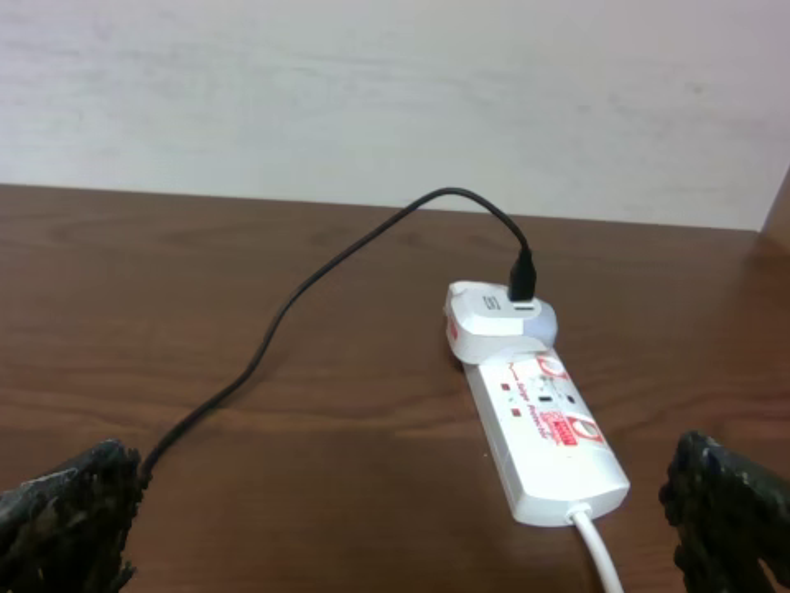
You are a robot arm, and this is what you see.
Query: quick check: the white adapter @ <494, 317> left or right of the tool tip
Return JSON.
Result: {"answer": "right"}
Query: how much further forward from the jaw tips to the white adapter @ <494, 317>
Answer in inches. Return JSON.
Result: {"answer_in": 9.2}
